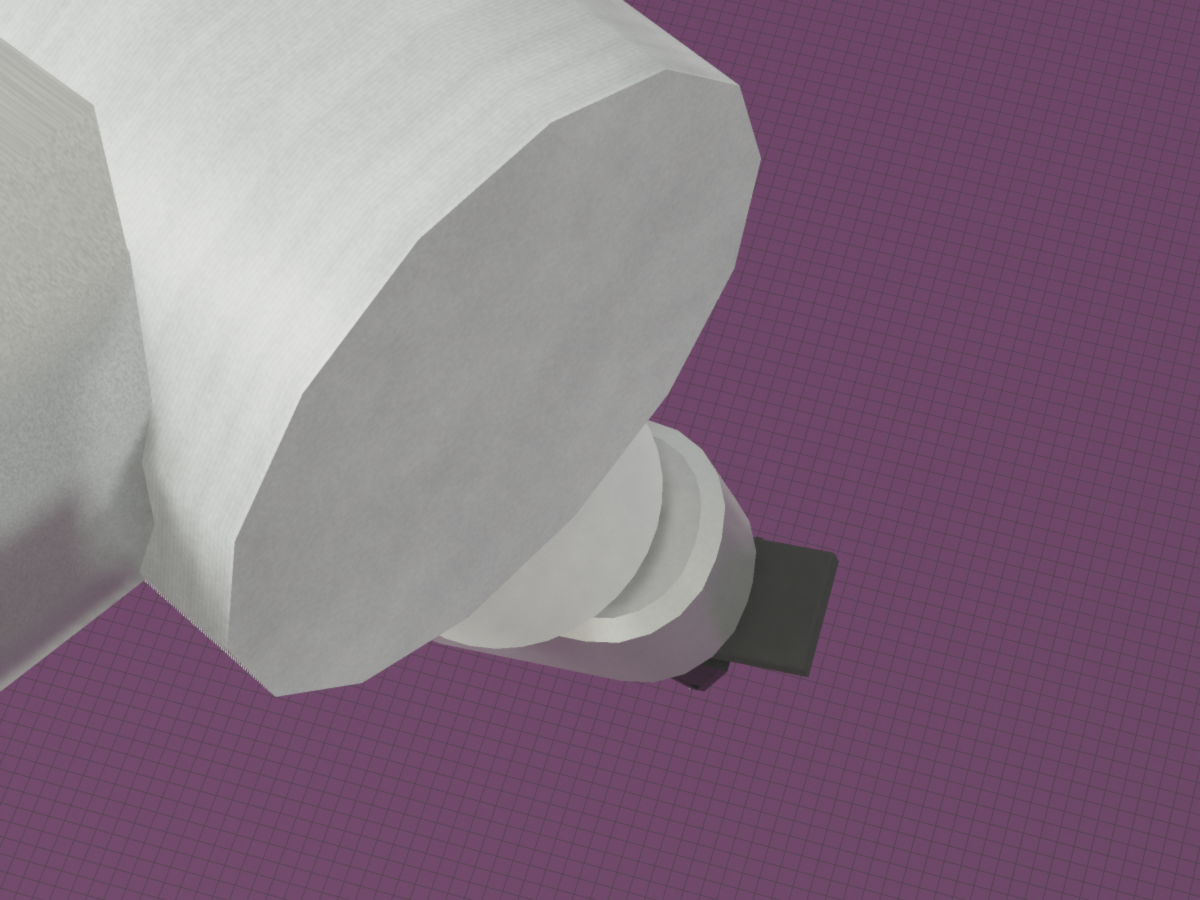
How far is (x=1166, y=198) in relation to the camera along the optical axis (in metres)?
1.863

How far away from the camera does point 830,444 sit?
70.16 inches

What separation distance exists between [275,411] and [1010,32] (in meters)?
1.603

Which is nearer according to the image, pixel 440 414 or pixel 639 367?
pixel 440 414

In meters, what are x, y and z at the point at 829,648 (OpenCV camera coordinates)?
(0.126, 0.109, 1.718)

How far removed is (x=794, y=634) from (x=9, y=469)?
23.1cm

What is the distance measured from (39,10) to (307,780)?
132.0 cm

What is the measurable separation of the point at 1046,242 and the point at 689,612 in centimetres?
133.1

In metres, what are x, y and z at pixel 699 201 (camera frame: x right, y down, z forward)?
(0.013, -0.033, 0.422)

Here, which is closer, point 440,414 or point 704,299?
point 440,414

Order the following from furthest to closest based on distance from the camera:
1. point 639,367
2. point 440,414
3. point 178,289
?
1. point 639,367
2. point 440,414
3. point 178,289

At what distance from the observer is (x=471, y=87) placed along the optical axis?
1.233 feet

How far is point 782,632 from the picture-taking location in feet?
1.875

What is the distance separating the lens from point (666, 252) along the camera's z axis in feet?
1.393

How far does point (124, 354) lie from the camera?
0.377m

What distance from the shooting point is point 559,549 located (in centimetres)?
51.7

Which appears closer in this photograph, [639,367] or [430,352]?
[430,352]

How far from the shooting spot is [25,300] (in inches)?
14.53

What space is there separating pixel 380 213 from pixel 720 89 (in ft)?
0.193

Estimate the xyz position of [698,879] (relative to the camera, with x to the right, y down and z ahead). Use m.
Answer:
(0.052, 0.226, 1.651)

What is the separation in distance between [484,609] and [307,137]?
0.549 feet

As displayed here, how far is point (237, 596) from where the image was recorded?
1.270 feet

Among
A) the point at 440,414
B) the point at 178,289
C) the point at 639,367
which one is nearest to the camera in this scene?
the point at 178,289
